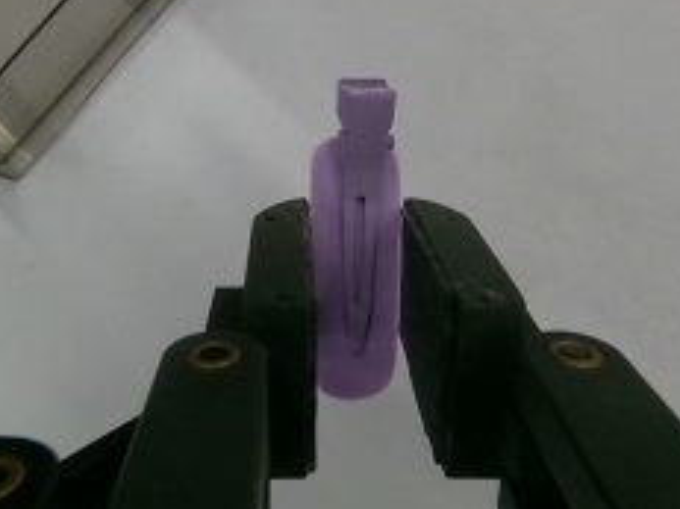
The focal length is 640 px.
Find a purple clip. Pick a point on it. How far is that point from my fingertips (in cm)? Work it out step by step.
Where the fingertips would meet: at (355, 257), depth ≈ 11.2 cm
Purple clip: at (354, 183), depth ≈ 9.4 cm
Forward = object depth - fingertip depth = 9.4 - 11.2 = -1.8 cm
Right of the fingertips ≈ -0.2 cm
Down from the fingertips ≈ -1.2 cm
Straight-line distance = sqrt(forward^2 + right^2 + down^2) = sqrt((-1.8)^2 + (-0.2)^2 + (-1.2)^2) = 2.2 cm
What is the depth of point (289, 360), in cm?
7.6
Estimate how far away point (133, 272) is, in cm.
17.5
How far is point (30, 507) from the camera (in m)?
0.054
